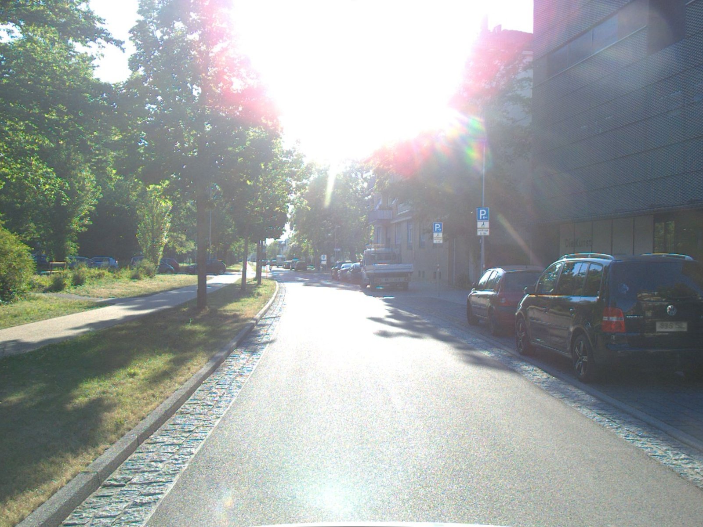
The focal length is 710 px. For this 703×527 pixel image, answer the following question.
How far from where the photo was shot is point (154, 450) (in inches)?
250

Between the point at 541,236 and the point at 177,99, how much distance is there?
23608 millimetres

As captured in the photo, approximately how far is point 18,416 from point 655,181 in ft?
78.2

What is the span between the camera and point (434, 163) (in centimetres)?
3631

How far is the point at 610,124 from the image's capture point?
94.1 ft

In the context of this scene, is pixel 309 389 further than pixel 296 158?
No

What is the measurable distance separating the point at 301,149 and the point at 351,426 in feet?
74.0

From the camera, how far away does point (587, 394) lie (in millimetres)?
9261

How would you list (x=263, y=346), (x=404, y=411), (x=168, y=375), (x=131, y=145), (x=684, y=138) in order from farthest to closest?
(x=684, y=138), (x=131, y=145), (x=263, y=346), (x=168, y=375), (x=404, y=411)

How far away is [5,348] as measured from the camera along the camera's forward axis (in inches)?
486

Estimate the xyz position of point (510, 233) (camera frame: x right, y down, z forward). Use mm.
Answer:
(9851, -1740, 43932)

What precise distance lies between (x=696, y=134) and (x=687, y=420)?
60.8 feet

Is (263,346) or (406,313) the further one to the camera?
(406,313)

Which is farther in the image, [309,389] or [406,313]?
[406,313]

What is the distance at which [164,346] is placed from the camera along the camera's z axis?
42.7 ft

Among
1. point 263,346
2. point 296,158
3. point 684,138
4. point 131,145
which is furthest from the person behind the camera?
point 296,158

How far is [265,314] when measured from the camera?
2001 cm

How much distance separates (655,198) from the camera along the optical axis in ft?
84.7

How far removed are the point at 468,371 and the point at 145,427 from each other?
17.1 feet

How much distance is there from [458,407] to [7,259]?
13108mm

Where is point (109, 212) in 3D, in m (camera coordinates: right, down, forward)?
(-24.27, -4.89, 71.06)

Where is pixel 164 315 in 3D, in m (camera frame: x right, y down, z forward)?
(-5.21, 1.37, 19.72)

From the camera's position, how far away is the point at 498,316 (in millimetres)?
14799
